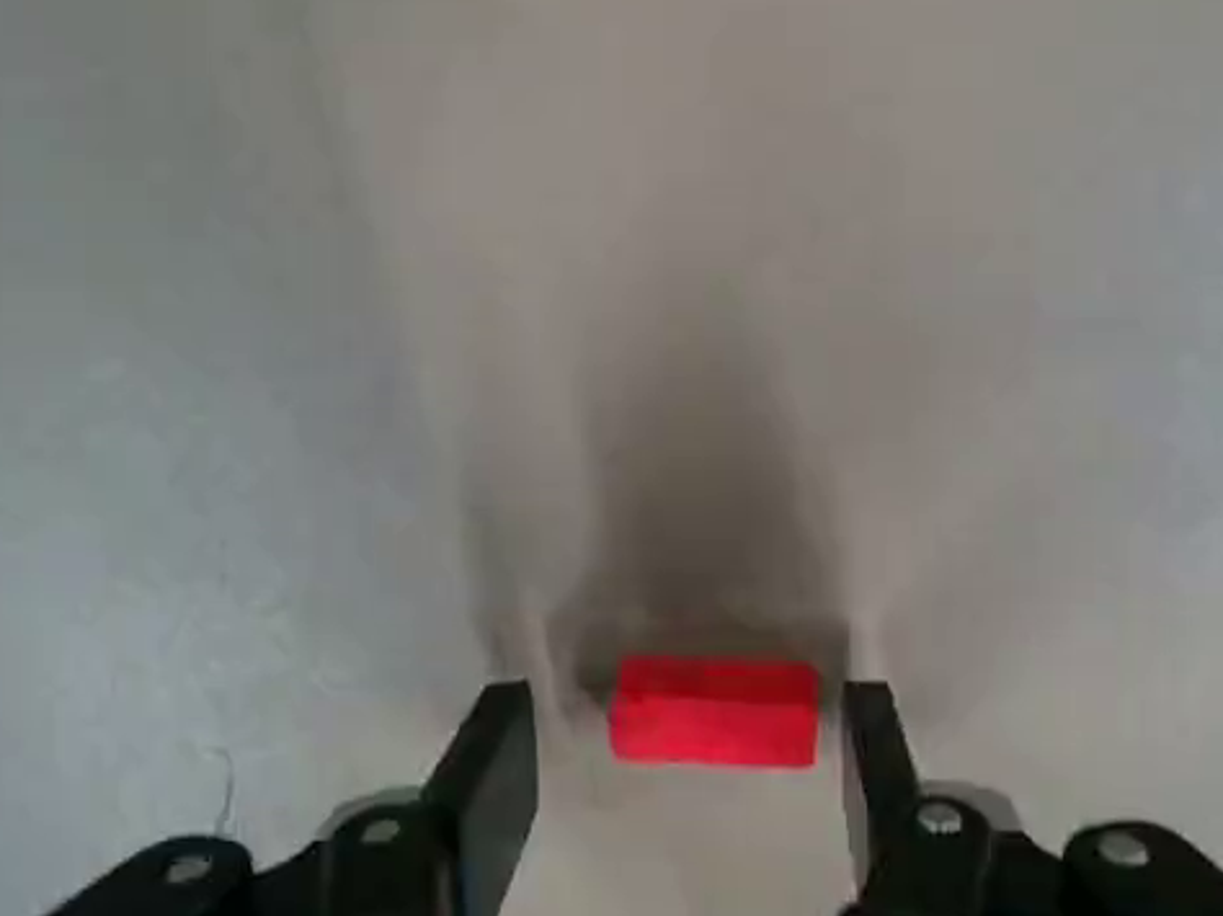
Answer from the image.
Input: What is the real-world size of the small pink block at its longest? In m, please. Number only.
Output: 0.031
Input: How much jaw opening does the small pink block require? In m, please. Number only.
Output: 0.015
